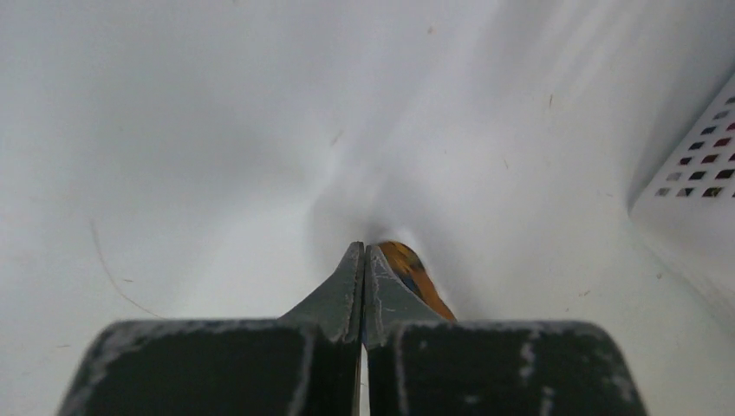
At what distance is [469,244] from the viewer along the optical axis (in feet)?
0.660

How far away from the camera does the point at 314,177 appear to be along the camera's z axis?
17.3 centimetres

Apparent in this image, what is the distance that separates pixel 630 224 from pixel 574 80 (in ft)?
0.320

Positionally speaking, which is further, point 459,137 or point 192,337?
point 459,137

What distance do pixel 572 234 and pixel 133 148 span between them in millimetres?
229

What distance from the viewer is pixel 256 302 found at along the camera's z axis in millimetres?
178

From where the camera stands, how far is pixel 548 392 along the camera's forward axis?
0.099ft

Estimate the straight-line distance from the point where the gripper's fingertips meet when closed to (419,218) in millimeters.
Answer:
52

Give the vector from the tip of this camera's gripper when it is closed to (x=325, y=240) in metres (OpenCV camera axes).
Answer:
(-0.019, -0.002, 0.031)

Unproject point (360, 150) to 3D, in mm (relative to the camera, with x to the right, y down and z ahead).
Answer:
(-5, -28, 176)

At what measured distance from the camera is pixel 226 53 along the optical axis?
6.08 inches

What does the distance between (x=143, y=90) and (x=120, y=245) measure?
6.6 cm

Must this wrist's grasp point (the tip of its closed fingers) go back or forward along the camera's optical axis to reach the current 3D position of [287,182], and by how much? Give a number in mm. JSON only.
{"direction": "forward", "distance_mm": 21}

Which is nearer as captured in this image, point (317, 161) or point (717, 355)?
point (317, 161)

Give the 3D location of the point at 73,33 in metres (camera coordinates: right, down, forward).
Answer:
(-0.113, -0.067, 0.140)

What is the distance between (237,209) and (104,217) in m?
0.054

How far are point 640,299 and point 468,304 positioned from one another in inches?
4.96

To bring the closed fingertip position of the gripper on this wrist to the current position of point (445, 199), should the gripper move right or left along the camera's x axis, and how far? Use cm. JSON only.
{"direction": "right", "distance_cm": 4.1}

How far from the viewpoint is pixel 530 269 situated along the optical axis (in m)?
0.215

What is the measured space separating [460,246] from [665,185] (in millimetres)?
117

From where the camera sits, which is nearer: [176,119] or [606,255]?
[176,119]

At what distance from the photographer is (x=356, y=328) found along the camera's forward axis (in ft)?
0.225

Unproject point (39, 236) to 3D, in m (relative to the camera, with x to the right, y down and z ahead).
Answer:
(-0.135, 0.011, 0.150)

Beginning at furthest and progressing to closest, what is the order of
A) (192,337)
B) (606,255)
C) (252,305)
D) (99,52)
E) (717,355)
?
(717,355) > (606,255) > (252,305) > (99,52) > (192,337)

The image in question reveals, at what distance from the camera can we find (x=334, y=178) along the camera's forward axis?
6.92 inches

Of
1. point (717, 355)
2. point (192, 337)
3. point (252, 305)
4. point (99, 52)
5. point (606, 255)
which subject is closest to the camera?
point (192, 337)

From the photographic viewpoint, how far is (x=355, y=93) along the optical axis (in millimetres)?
171
